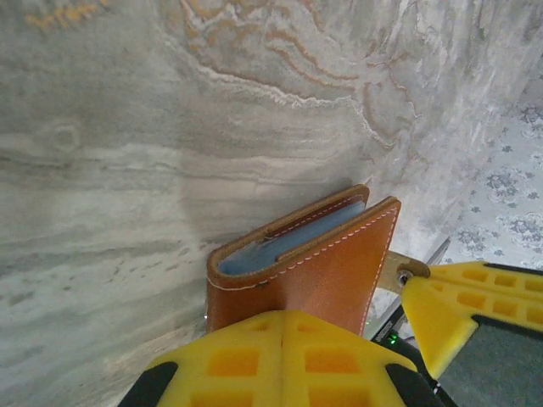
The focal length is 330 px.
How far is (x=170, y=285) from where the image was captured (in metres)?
0.075

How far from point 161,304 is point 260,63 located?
0.057 m

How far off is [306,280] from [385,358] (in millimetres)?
32

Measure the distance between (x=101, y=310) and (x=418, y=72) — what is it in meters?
0.136

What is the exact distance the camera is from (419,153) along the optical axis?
188 mm

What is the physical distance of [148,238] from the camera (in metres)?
0.064

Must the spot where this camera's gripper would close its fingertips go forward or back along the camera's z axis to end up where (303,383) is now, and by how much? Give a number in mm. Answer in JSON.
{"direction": "back", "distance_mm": 36}

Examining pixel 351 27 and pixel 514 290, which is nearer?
pixel 351 27

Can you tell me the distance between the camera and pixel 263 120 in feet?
0.245

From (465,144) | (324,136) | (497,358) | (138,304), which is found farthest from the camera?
(465,144)

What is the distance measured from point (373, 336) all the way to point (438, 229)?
0.152 meters

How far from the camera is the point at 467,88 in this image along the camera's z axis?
207mm

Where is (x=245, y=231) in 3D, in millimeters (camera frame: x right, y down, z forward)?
(-8, 7, 89)

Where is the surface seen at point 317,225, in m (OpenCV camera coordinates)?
(0.013, 0.007, 0.106)

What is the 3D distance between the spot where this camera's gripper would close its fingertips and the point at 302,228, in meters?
0.030

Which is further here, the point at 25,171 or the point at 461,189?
the point at 461,189

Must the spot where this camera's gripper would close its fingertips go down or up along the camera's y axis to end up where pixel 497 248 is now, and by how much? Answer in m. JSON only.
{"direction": "down", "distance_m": 0.042}

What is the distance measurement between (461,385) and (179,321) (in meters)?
0.118

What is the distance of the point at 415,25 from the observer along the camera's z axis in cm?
11.2

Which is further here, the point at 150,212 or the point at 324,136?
the point at 324,136

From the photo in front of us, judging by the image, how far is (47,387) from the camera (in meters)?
0.061

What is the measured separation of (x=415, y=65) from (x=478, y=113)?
7.44 inches

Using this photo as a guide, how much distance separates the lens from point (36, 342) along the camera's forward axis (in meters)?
0.055

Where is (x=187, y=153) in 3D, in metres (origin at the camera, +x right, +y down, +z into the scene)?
(-0.017, -0.010, 0.062)

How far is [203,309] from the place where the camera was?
0.090 metres

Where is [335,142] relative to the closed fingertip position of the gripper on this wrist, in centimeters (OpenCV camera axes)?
(1.8, -5.4, 1.3)

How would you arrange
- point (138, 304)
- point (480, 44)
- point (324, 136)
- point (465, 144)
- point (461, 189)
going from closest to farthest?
point (138, 304) < point (324, 136) < point (480, 44) < point (465, 144) < point (461, 189)
